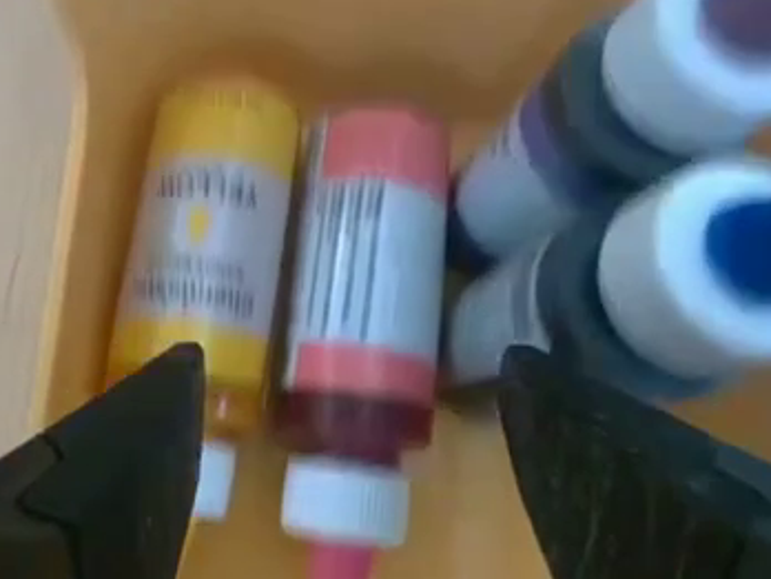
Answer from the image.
Operator: One statement says the yellow bottle at (211, 218) is right of the image centre; another says it is left. Which should be rejected, the first or the second?
Robot: The first
Operator: Of the red-tipped plastic bottle at (364, 324) and the yellow bottle at (211, 218), how many sit further left in the photo than the yellow bottle at (211, 218): none or one?
Robot: None
